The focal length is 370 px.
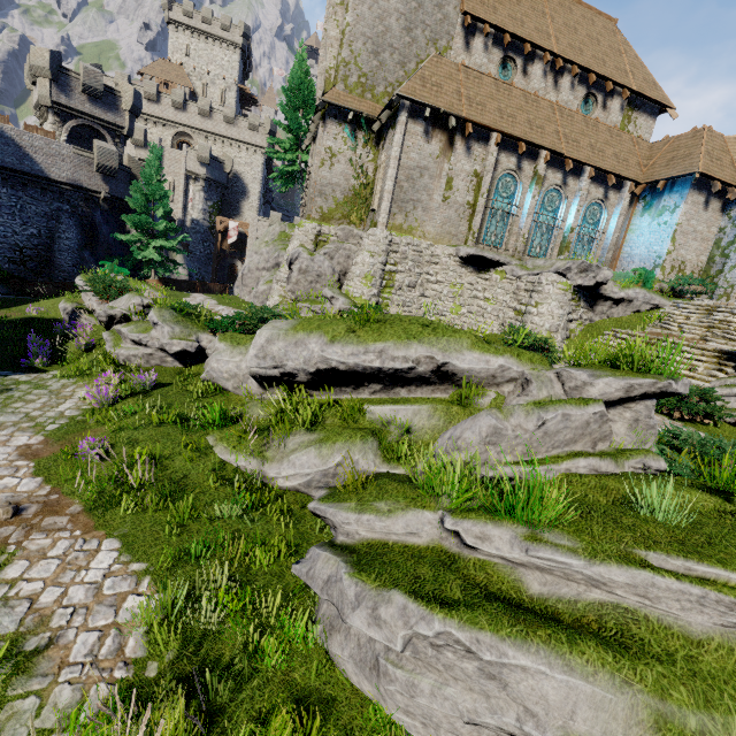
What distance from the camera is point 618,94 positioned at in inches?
891

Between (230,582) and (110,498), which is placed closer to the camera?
(230,582)

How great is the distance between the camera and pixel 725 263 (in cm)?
1956

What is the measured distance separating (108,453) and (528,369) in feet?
29.1

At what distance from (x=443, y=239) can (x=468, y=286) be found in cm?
293

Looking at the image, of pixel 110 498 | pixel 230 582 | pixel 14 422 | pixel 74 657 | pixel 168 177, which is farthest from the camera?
pixel 168 177

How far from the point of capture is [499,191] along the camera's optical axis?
19469 millimetres

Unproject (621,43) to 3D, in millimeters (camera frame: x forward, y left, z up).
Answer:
(23906, -16473, 21105)

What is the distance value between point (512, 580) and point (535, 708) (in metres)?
1.07

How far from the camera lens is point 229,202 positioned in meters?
50.2

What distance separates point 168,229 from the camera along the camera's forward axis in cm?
2705

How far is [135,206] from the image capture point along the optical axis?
2639 centimetres

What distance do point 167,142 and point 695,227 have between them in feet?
180

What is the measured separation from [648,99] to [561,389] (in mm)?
27176

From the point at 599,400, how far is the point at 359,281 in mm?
13261

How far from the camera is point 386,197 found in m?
17.8

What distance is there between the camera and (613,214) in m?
21.5

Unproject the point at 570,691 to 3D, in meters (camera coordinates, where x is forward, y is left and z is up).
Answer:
(2.85, -1.57, -2.51)

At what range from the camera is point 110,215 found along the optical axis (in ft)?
96.7

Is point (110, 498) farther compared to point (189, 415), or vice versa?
point (189, 415)

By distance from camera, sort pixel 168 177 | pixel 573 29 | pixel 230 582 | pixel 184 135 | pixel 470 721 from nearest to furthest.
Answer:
pixel 470 721 < pixel 230 582 < pixel 573 29 < pixel 168 177 < pixel 184 135

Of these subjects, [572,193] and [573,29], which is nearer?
[572,193]

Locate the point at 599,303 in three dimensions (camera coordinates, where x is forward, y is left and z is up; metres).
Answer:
(17.42, -10.97, 3.08)
